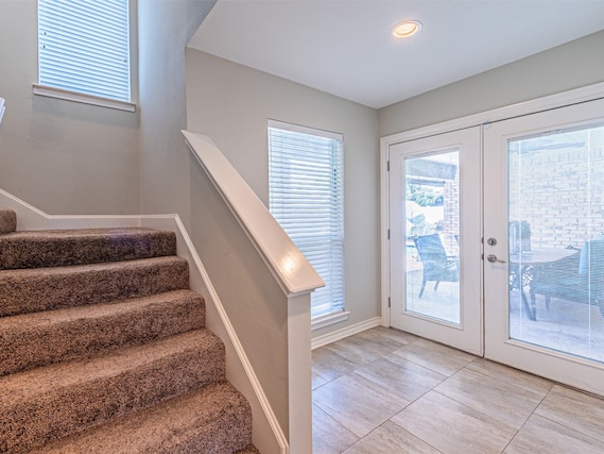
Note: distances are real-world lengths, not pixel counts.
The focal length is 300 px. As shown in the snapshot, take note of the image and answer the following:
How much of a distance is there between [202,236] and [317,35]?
1.50 metres

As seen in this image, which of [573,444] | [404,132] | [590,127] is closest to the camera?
[573,444]

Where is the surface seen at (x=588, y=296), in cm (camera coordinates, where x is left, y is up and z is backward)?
(-198, -48, -213)

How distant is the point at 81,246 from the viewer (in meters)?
1.78

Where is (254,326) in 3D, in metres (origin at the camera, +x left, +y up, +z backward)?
(0.22, -0.46, -1.36)

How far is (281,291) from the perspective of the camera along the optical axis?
1.19 m

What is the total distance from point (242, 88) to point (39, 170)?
1.84 metres

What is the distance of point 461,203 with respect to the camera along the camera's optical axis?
8.94 feet

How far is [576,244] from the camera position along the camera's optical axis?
7.10 feet

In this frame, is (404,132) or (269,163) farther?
(404,132)

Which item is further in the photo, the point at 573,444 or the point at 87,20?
the point at 87,20

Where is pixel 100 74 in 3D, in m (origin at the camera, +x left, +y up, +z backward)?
(1.84, 1.38, -2.64)

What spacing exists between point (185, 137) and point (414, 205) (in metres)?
2.24

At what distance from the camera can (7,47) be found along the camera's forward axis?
7.42ft

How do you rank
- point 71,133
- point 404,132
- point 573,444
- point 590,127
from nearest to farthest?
point 573,444 → point 590,127 → point 71,133 → point 404,132

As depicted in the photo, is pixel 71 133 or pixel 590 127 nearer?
pixel 590 127

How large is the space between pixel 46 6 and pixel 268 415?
3503 mm

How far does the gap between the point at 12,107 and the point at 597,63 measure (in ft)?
14.1

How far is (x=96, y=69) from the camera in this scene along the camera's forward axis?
262cm

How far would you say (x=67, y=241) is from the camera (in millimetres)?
1732

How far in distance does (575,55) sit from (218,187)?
8.57ft

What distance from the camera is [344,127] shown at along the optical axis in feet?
9.80

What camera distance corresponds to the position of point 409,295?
3.13 m
